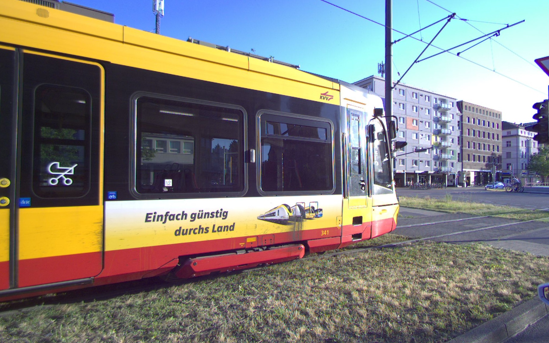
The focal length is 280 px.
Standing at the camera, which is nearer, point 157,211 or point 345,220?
point 157,211

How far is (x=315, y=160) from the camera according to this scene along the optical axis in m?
5.41

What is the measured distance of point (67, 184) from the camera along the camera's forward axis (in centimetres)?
311

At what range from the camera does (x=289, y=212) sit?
4.55 metres

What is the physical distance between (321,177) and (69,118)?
12.1 feet

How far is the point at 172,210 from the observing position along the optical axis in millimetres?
3558

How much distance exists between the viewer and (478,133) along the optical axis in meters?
75.0

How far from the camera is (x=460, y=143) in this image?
7084 cm

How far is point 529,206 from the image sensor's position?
14.5m

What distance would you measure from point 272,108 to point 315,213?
72.1 inches

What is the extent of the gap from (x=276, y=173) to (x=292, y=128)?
1713mm

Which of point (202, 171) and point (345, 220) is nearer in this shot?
point (345, 220)

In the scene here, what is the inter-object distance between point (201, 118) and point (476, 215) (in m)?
11.3

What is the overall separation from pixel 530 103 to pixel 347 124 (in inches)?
210

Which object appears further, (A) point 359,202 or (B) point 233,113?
(A) point 359,202

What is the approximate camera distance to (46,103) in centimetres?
472

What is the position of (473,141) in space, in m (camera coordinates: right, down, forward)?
(51.69, -7.51, 73.84)

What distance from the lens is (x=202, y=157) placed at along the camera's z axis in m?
6.37

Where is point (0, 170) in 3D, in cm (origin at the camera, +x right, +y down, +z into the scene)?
(-271, -1, 283)

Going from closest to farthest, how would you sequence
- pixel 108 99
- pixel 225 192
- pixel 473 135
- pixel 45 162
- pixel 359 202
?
1. pixel 45 162
2. pixel 108 99
3. pixel 225 192
4. pixel 359 202
5. pixel 473 135

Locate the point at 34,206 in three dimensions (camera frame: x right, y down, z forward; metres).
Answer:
(-2.45, 0.35, 2.92)

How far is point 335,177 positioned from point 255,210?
1.67 meters

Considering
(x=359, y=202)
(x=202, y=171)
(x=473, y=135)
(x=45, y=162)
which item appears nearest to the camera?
(x=45, y=162)
